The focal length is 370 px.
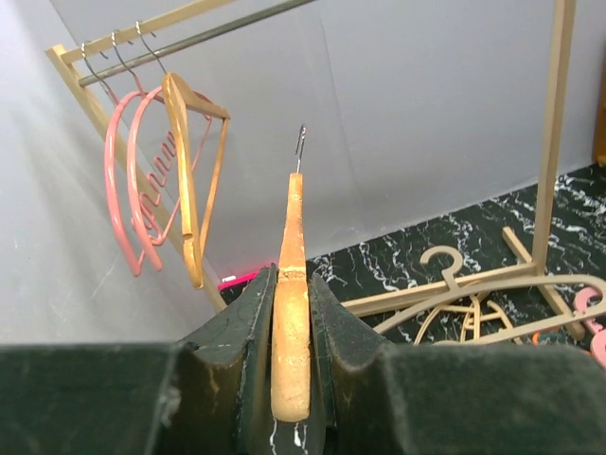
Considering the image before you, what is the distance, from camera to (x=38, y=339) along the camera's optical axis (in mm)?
398

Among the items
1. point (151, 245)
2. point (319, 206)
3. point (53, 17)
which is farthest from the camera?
point (319, 206)

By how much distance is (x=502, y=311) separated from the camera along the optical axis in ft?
2.111

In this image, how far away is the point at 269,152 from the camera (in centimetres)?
80.2

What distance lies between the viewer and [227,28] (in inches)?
17.04

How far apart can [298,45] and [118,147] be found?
1.270 ft

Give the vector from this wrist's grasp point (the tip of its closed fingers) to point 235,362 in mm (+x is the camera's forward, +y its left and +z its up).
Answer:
(-90, 8, -2)

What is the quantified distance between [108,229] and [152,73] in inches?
11.47

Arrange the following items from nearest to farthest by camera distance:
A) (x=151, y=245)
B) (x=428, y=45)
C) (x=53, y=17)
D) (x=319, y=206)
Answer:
(x=151, y=245)
(x=53, y=17)
(x=428, y=45)
(x=319, y=206)

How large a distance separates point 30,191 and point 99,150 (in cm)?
18.2

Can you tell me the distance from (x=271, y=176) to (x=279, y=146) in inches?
2.86

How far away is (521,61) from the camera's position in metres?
0.748

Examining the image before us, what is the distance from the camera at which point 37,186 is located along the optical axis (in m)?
0.460

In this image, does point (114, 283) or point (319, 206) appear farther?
point (319, 206)

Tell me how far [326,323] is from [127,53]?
1.663 feet

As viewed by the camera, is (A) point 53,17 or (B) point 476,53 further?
(B) point 476,53

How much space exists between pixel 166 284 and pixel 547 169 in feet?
2.170

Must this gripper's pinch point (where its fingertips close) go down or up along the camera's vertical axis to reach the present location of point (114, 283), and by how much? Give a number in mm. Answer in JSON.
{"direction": "down", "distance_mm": 61}

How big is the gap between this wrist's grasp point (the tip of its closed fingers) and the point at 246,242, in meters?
0.779

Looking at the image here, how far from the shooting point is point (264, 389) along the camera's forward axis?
3.64 inches

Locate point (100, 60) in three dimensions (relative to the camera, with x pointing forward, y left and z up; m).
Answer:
(0.463, 0.246, 0.214)

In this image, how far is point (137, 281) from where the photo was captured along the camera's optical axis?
61.0 cm

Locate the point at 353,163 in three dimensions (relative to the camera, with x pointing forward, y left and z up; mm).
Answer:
(833, -128, 149)

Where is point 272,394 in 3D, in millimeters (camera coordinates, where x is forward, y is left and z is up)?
(103, 7, -46)

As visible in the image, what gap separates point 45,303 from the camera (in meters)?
0.423

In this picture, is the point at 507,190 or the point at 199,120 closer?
the point at 199,120

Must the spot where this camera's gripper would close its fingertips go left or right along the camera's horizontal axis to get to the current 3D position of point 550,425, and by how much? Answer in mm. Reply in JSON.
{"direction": "right", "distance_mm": 22}
